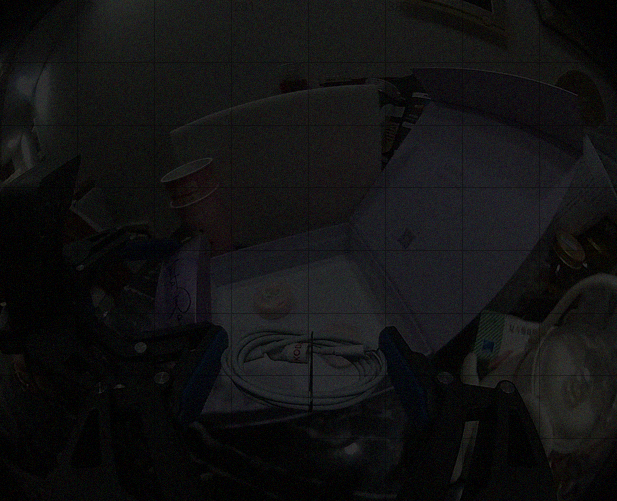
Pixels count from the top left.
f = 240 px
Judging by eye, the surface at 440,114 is 22.1 cm from the camera.
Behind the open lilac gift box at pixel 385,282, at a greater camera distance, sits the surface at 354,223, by 7.3 cm.
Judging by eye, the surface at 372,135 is 26.2 cm from the camera.
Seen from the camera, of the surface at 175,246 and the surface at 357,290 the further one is the surface at 357,290.
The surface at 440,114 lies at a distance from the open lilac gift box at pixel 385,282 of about 22.7 cm.
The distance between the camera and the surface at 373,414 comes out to 19.2 cm.
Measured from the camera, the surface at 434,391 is 6.5 cm away.
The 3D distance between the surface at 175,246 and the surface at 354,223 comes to 23.3 cm.
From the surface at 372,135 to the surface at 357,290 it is 20.6 cm.
